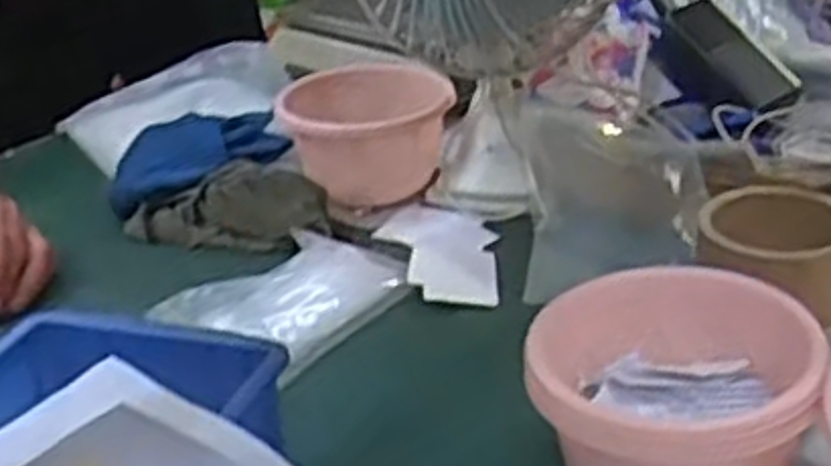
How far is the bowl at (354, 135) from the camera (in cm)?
102.8
